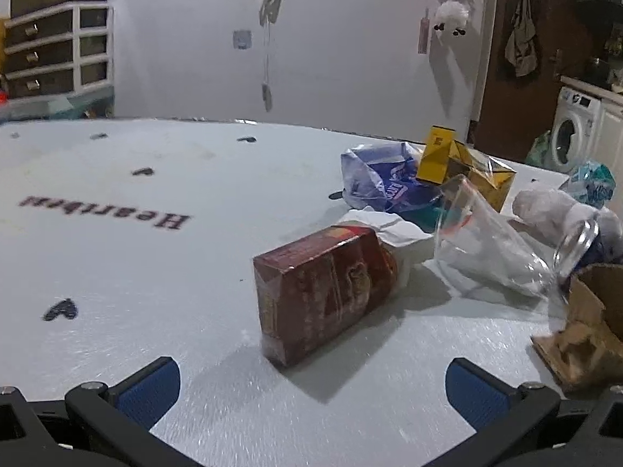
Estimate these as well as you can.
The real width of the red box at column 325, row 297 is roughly 6.0 centimetres.
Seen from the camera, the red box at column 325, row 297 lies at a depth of 21.6 centimetres.
